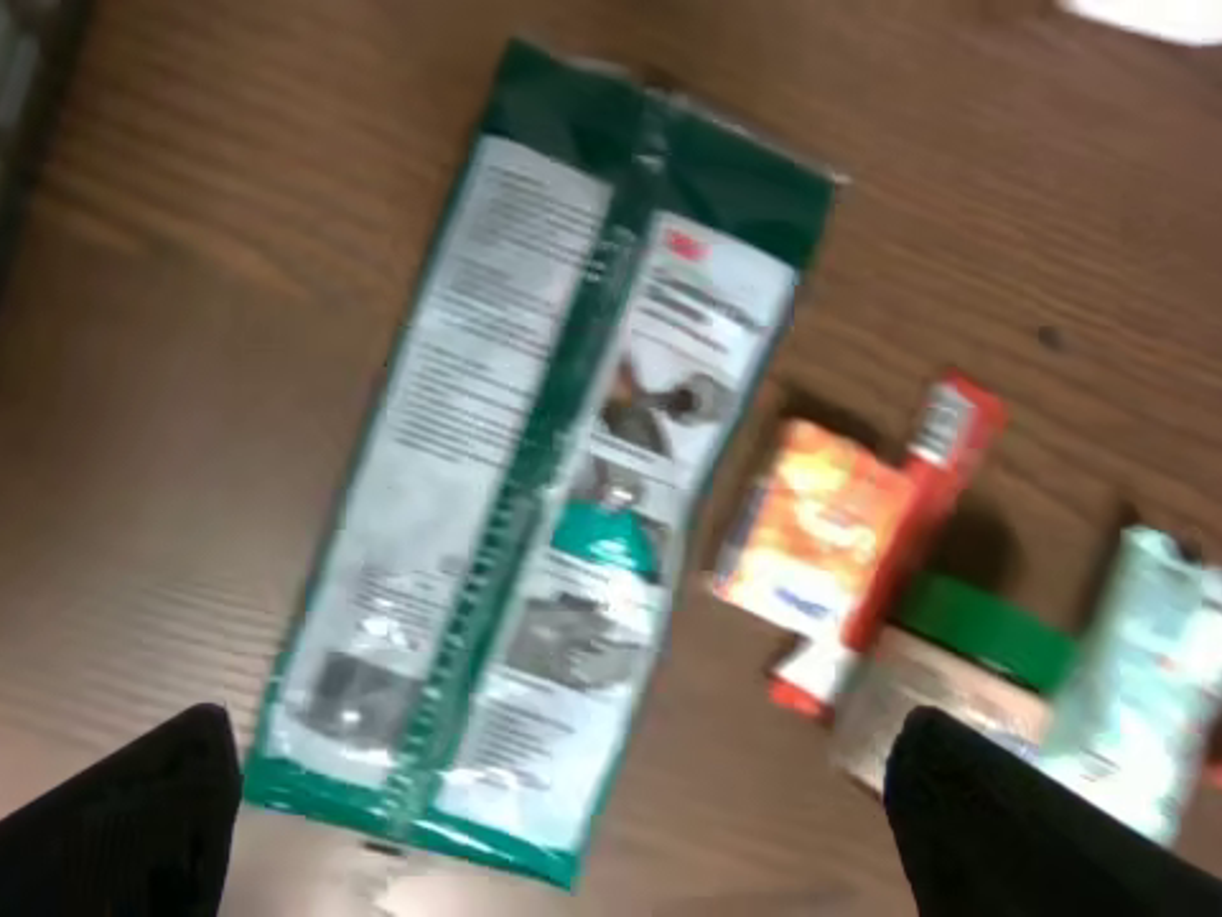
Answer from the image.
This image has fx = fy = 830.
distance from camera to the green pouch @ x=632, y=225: 0.305m
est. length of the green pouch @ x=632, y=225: 0.300m
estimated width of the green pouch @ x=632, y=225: 0.126m
